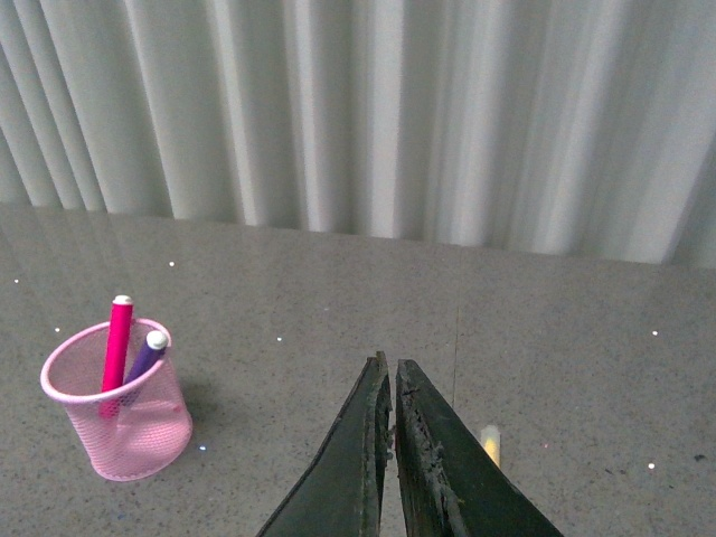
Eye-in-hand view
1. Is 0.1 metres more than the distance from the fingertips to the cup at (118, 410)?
no
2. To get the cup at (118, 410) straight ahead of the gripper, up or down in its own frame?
down
